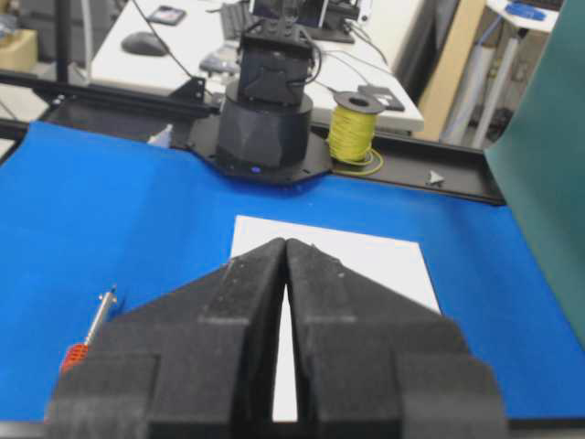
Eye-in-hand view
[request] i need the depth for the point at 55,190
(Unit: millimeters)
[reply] Looks like 690 mm.
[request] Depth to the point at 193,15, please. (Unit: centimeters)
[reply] Roughly 154.9 cm.
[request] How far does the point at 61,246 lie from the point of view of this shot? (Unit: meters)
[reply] Looks like 0.605 m.
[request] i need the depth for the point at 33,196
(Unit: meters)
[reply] Roughly 0.672 m.
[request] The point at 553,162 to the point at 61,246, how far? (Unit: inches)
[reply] I'd say 22.3 in.
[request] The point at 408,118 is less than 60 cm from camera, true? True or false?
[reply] False
